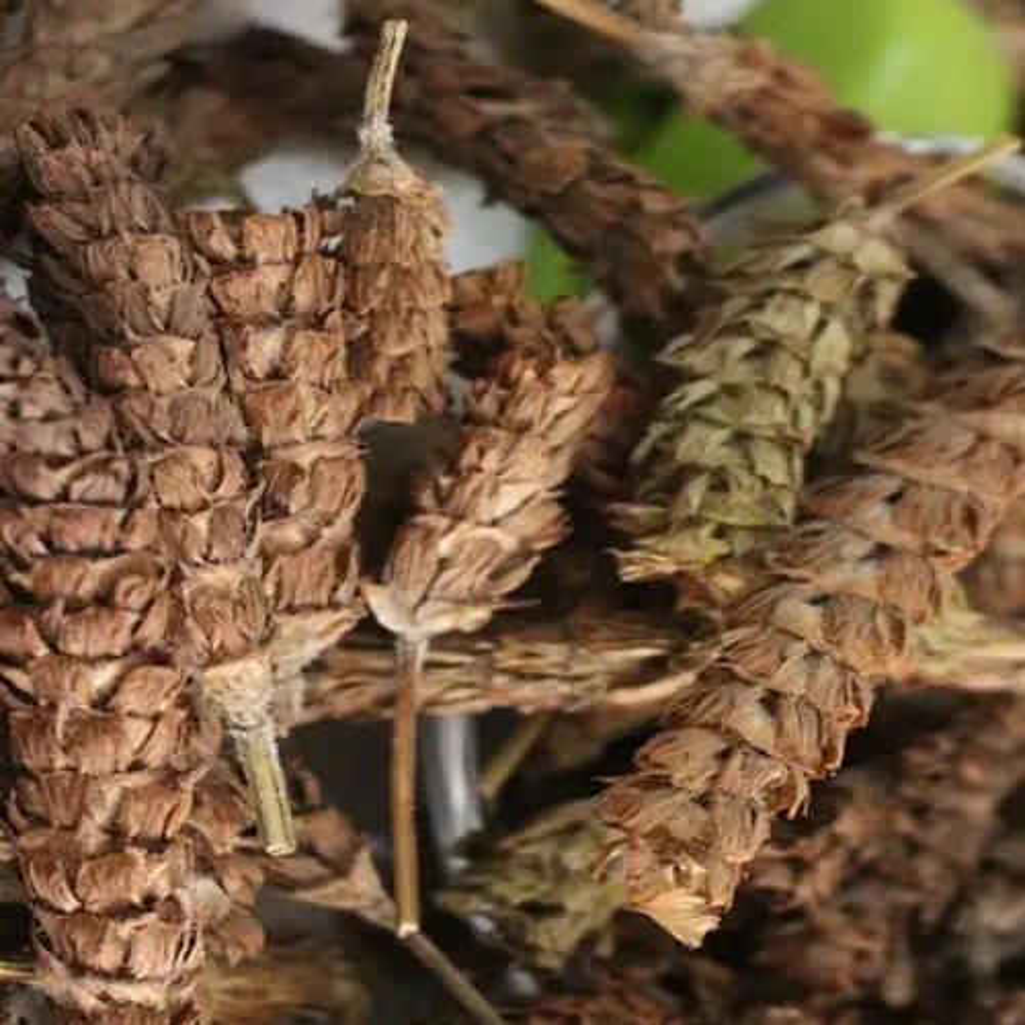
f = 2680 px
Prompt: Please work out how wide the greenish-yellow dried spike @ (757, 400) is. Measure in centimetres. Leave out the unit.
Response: 1.2

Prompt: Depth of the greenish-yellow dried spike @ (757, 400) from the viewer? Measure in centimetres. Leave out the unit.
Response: 18.4

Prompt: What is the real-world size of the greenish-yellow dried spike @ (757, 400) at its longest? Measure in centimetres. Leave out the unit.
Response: 2.9

